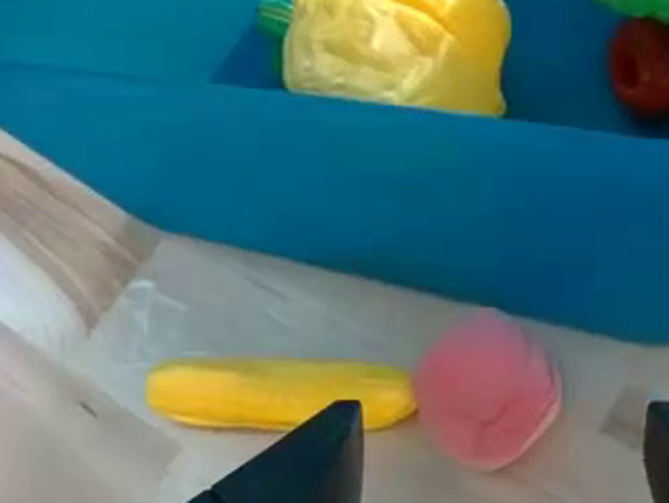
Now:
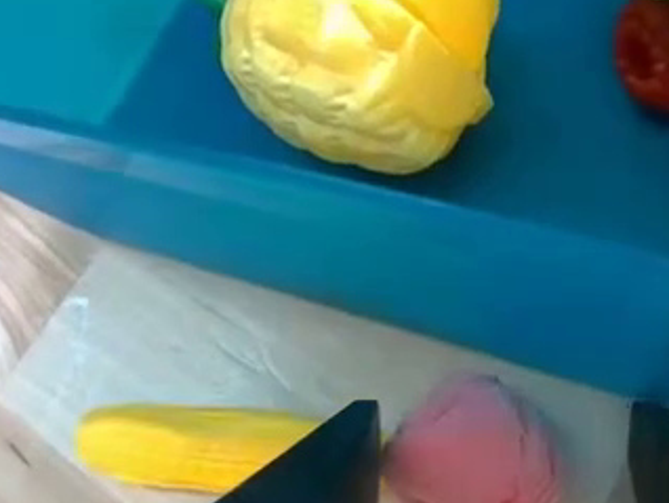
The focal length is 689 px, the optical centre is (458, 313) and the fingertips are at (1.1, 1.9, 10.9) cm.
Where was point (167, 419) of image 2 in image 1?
[229, 367]
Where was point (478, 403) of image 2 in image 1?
[492, 331]
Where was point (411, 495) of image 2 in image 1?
[427, 418]
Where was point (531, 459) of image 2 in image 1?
[534, 378]
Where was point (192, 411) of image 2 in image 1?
[251, 360]
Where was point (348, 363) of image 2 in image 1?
[378, 322]
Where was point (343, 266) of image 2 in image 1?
[373, 218]
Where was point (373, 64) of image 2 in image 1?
[413, 66]
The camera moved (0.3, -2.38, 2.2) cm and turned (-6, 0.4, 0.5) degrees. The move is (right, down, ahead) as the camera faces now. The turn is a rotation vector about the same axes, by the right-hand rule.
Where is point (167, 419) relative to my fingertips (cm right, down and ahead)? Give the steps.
In image 1: (229, 367)
Lens distortion: small
With the camera's turn undone = (229, 367) rotated by (6, -0.4, -0.5) degrees = (224, 297)
Disparity in y = 297 − 419 = -122 px
Pixels from centre = 297 − 313 = -16 px
Depth = (focal length × move down − pixels from centre × move ahead) / disparity = (689 × (-2.38) − (-16) × 2.2) / (-122) = (-1639.82 − (-35.2)) / (-122) = -1604.62 / (-122) = 13.2 cm
Right of the camera = (x − centre x) × depth / focal length = (167 − 458) × 13.2 / 689 = -5.6 cm
Down from the camera = (y − centre y) × depth / focal length = (419 − 313) × 13.2 / 689 = 2.0 cm
Offset = (right, down, depth) − fingertips = (-5.6, 2.0, 13.2) − (1.1, 1.9, 10.9) = (-6.7, 0.1, 2.3) cm
If I closed now, would that point be between the fingertips? no
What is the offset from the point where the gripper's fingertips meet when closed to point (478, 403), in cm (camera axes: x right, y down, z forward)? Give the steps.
In image 1: (492, 331)
Lens distortion: small
With the camera's turn undone = (492, 331) rotated by (6, -0.4, -0.5) degrees = (487, 258)
Disparity in y = 258 − 403 = -145 px
Pixels from centre = 258 − 313 = -55 px
Depth = (focal length × move down − pixels from centre × move ahead) / disparity = (689 × (-2.38) − (-55) × 2.2) / (-145) = (-1639.82 − (-121)) / (-145) = -1518.82 / (-145) = 10.5 cm
Right of the camera = (x − centre x) × depth / focal length = (478 − 458) × 10.5 / 689 = 0.3 cm
Down from the camera = (y − centre y) × depth / focal length = (403 − 313) × 10.5 / 689 = 1.4 cm
Offset = (right, down, depth) − fingertips = (0.3, 1.4, 10.5) − (1.1, 1.9, 10.9) = (-0.8, -0.5, -0.4) cm
If I closed now, would that point be between the fingertips? yes
